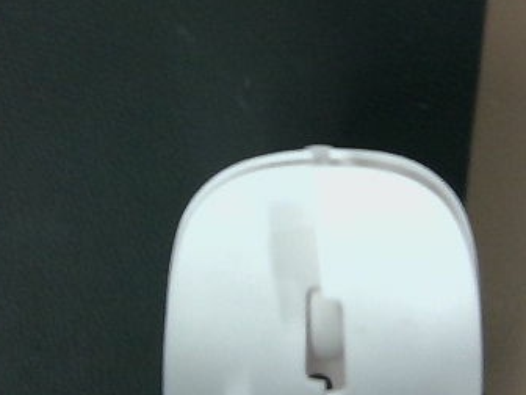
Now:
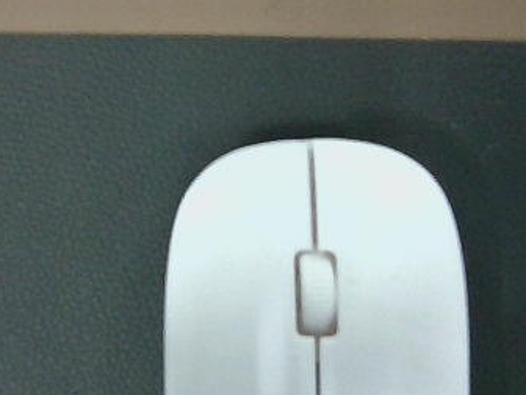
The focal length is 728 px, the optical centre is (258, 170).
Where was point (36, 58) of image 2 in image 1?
out of view
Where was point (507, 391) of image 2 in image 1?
hidden
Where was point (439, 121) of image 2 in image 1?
out of view
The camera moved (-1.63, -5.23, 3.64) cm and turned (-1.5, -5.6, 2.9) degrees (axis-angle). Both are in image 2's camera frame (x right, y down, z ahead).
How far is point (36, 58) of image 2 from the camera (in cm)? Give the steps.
In image 1: out of view, so can't triangulate
Depth by eye: about 15.5 cm
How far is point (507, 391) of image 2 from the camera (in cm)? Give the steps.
In image 1: hidden, so can't triangulate
Depth by eye: about 16.2 cm
